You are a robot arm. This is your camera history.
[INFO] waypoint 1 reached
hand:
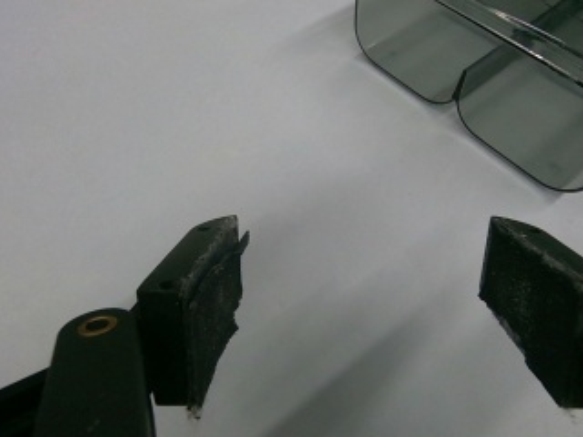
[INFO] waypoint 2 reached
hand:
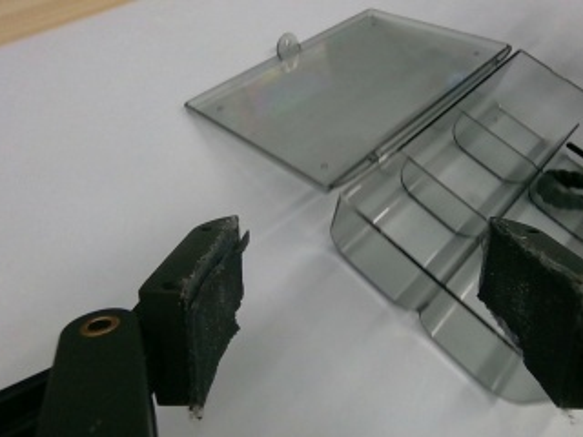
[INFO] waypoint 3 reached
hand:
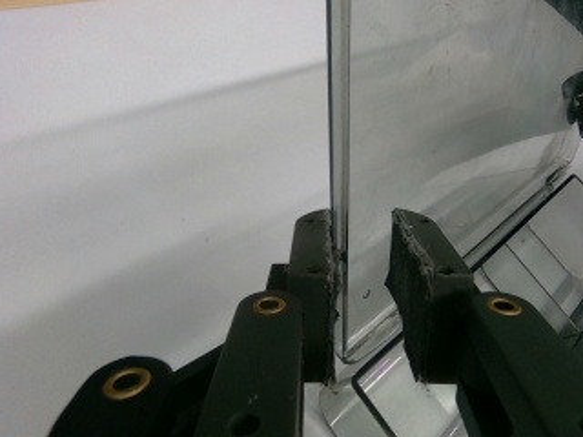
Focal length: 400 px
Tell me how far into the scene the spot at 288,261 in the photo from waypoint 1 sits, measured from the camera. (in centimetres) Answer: Close to 14.1 cm.
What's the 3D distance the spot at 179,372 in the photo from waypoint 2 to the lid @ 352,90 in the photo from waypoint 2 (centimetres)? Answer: Around 24.9 cm, point to point.
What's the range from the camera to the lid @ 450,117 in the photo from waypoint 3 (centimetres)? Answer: 10.7 cm, roughly.
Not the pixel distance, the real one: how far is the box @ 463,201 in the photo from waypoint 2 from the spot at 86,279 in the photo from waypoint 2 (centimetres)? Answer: approx 21.0 cm
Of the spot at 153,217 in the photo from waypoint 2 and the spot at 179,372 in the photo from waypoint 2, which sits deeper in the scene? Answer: The spot at 153,217 in the photo from waypoint 2, I'd say.
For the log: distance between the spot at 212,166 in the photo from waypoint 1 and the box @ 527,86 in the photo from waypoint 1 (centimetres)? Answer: My estimate is 14.4 cm.
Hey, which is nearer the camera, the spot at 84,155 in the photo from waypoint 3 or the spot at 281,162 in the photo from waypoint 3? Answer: The spot at 84,155 in the photo from waypoint 3 is in front.
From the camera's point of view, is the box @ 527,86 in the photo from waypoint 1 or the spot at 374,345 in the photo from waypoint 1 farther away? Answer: The box @ 527,86 in the photo from waypoint 1 sits farther back.
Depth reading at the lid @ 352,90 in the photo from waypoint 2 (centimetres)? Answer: That's 28.0 cm.
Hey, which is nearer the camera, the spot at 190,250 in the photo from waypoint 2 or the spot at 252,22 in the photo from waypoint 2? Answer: Looks like the spot at 190,250 in the photo from waypoint 2.
